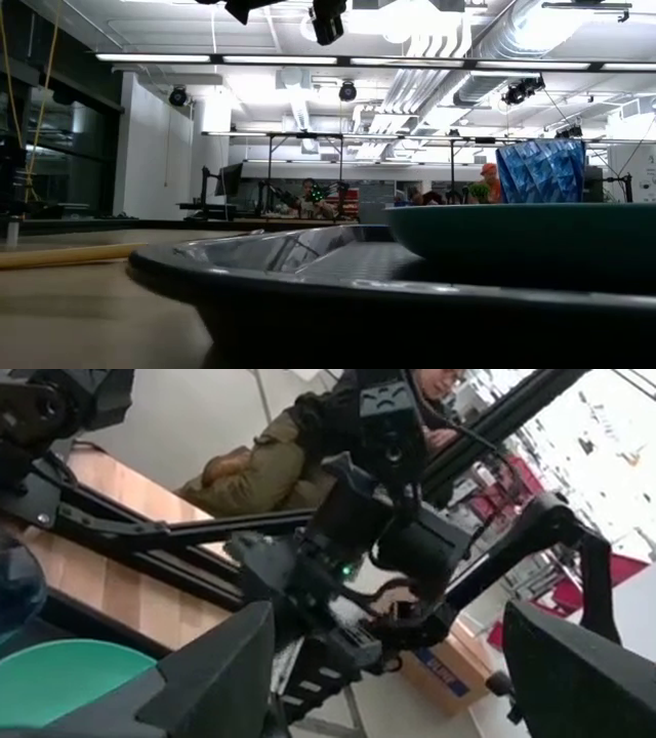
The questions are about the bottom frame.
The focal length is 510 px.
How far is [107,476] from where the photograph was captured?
65.7 centimetres

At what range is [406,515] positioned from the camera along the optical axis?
448mm

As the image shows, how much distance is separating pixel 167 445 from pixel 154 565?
85.34 inches

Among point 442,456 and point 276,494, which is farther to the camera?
point 276,494

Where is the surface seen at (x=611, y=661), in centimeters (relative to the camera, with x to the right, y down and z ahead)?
(4.3, 1.6, 7.5)

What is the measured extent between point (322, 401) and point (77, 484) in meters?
1.614

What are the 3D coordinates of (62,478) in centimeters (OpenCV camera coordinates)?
(-27.6, -7.8, 53.9)

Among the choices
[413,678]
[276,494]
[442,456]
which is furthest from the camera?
[413,678]

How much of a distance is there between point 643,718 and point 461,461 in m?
0.559

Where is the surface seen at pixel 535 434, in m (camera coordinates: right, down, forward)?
(1.943, -1.114, 4.656)

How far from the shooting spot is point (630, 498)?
4121mm

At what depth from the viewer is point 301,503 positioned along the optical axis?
199.5 centimetres

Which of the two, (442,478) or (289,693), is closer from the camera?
(442,478)

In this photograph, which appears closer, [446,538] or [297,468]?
[446,538]

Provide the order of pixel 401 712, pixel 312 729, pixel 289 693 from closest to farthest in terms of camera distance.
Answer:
pixel 289 693 → pixel 312 729 → pixel 401 712

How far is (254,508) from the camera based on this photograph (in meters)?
1.968

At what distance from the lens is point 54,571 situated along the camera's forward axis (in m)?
0.505

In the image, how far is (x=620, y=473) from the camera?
4.157 meters

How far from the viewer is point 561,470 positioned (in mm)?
4493

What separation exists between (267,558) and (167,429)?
2.460 m

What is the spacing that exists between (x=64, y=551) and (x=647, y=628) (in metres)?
3.398

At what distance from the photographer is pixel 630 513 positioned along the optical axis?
4.140m
